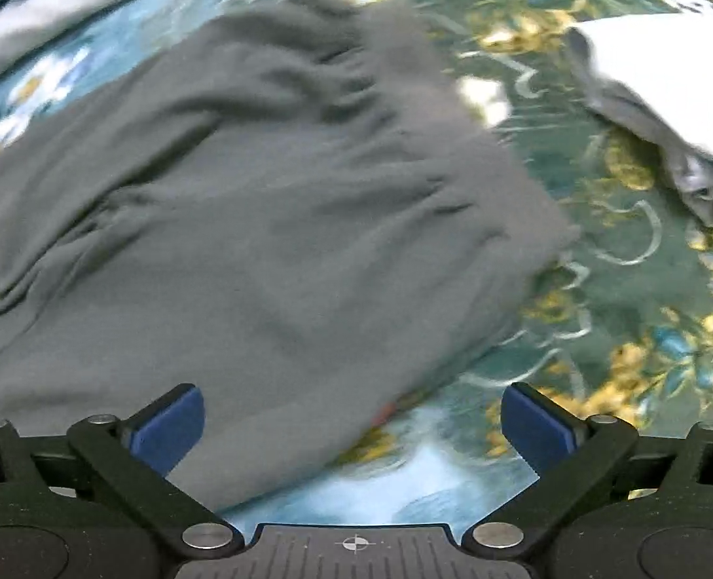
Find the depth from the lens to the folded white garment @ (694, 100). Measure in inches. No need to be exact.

12 in.

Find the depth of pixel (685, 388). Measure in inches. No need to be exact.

12 in.

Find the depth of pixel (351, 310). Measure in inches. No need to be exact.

12 in.

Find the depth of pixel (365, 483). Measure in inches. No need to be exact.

11 in.

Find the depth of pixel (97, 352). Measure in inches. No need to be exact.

12 in.

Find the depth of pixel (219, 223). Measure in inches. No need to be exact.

12 in.

